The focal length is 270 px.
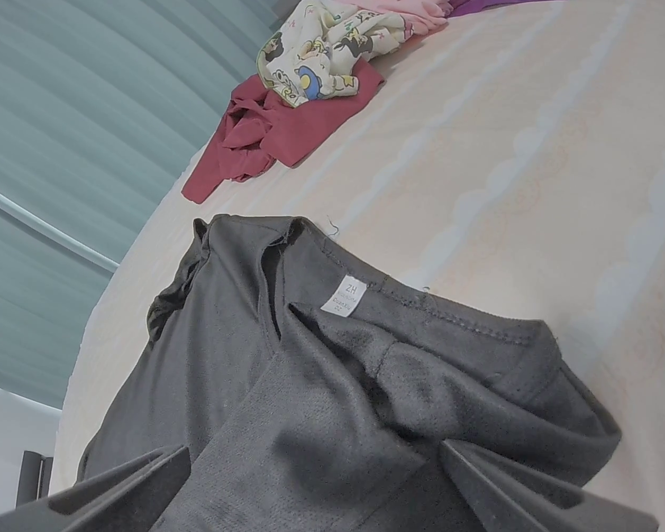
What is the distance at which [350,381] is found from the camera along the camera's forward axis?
4.33 inches

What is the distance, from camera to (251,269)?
22.4cm

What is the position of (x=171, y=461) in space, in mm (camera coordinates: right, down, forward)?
(-52, 62, 65)

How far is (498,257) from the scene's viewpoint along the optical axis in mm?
114

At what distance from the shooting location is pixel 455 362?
98 mm

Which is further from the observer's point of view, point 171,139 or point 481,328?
point 171,139

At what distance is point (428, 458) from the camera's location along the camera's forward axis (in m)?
0.083

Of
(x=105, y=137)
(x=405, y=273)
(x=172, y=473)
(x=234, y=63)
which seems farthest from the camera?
(x=234, y=63)

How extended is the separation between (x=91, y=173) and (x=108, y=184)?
0.113 metres

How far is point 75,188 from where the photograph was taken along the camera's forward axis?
1.119 meters

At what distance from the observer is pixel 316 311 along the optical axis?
0.499ft

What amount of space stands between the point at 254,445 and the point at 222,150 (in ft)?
1.289

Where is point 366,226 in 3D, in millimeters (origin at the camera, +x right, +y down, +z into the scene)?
(22, -26, 177)

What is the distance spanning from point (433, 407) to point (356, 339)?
49mm

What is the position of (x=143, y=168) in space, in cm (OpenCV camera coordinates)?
(-100.6, -56.8, 127.3)

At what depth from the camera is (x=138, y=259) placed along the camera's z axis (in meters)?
0.739

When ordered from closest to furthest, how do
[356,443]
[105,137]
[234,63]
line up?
[356,443] < [105,137] < [234,63]

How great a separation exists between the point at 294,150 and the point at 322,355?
9.01 inches

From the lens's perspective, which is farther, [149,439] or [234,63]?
[234,63]

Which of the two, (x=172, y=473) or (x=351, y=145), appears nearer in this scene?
(x=172, y=473)

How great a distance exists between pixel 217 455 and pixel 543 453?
147mm

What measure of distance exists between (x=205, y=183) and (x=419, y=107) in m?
0.390

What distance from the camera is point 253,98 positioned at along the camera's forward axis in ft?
1.389
